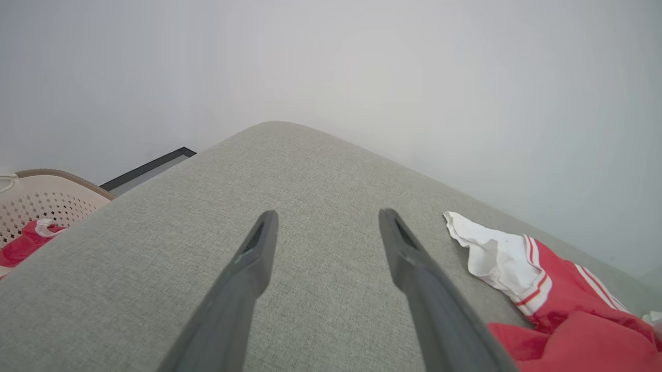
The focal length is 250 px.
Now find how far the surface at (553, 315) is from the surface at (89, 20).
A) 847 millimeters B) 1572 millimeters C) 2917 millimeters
A

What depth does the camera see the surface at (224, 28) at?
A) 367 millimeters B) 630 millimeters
B

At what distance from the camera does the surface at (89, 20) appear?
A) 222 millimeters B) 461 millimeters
B

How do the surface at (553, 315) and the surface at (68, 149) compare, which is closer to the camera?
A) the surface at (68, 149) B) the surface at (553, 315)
B

